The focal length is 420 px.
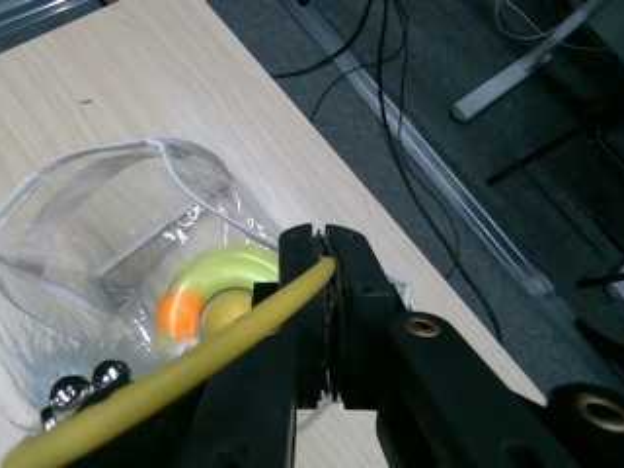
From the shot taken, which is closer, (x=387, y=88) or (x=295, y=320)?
(x=295, y=320)

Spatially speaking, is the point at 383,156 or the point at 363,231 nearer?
the point at 363,231

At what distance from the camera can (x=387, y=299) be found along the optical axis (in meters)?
0.079

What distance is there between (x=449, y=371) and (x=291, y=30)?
4.898 feet

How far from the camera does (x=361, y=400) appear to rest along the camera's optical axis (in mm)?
82

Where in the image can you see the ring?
(221, 283)

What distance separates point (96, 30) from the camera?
0.528 m

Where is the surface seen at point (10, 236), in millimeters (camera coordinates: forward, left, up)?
(331, 249, -2)

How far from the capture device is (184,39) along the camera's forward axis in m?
0.557

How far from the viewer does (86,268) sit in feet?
1.456

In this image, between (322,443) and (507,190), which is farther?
(507,190)

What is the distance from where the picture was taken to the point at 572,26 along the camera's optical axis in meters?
1.351

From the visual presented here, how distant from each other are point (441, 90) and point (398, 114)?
19.9 cm

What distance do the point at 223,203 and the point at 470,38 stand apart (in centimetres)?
142.9

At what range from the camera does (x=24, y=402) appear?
1.301 feet

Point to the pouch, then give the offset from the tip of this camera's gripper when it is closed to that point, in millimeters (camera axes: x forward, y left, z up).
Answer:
(55, 221), offset (246, 229, 20)

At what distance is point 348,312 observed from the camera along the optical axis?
80mm

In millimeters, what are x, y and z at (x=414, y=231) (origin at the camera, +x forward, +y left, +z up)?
(1291, -303, 9)

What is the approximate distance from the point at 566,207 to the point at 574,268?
0.673 feet
